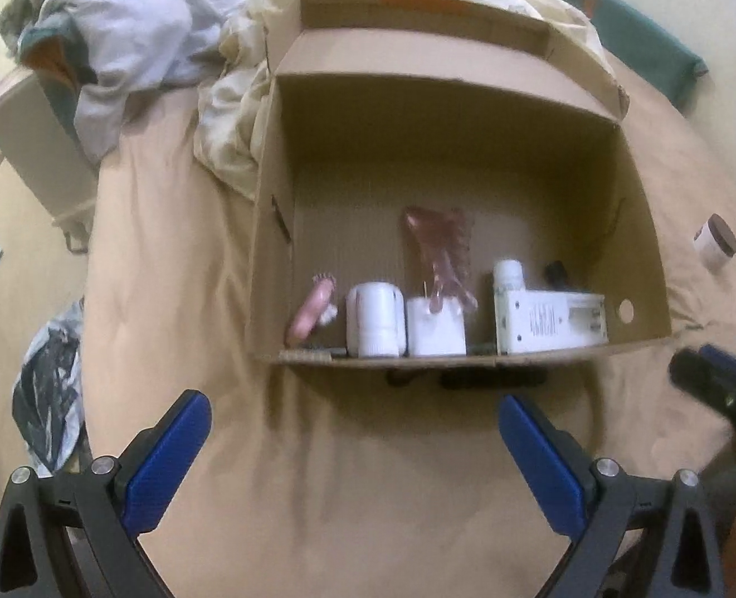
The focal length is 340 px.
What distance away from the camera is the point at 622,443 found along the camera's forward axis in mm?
222

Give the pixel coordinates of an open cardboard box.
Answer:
(275, 179)

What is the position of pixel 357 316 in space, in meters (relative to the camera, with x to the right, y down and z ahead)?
(-0.007, 0.012, 0.228)

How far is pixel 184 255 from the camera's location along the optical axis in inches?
10.64

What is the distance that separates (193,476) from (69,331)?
0.636 meters

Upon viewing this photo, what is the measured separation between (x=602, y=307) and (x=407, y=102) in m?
0.234

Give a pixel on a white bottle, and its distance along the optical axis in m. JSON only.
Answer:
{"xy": [508, 274], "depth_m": 0.256}

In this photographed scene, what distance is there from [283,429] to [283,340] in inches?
2.43

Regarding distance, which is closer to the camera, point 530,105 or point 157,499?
point 157,499

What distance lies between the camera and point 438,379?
0.242 m

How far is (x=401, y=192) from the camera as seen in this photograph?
287 millimetres

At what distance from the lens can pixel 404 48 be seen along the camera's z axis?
23.5 centimetres

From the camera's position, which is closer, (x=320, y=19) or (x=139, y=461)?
(x=139, y=461)

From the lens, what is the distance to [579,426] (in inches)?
9.06

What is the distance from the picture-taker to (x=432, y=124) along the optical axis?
0.791 feet

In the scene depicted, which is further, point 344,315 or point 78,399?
point 78,399

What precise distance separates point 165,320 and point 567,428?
33.6cm

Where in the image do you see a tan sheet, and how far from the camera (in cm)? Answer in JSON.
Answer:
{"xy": [359, 469], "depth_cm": 21.0}

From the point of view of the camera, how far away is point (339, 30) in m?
0.275

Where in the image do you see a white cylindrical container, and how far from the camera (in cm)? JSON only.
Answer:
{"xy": [375, 319], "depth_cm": 21.8}

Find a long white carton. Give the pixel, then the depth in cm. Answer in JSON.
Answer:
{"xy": [550, 322], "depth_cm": 22.7}

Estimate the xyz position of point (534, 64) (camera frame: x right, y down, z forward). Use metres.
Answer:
(0.173, -0.238, 0.261)

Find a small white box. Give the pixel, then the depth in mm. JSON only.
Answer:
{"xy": [436, 327], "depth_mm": 239}
